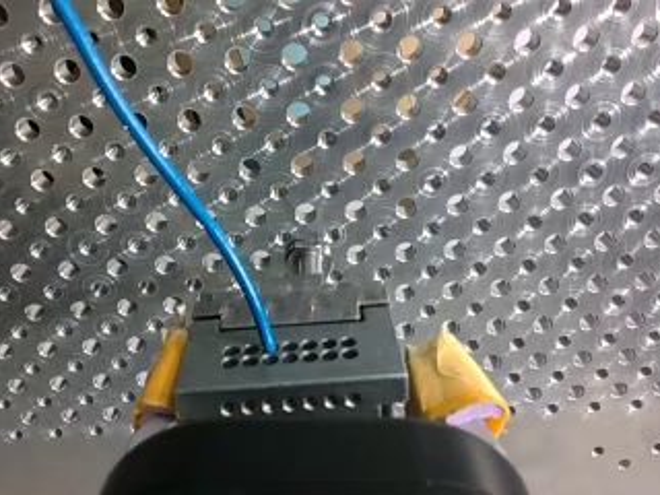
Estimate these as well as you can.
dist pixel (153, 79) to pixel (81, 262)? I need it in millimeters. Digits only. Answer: 85
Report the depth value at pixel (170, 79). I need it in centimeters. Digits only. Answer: 22.1
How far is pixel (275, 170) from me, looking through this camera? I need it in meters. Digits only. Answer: 0.239
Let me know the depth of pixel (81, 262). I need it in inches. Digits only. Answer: 10.0
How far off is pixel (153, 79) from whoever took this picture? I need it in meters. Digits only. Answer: 0.221
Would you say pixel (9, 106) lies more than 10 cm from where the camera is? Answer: yes
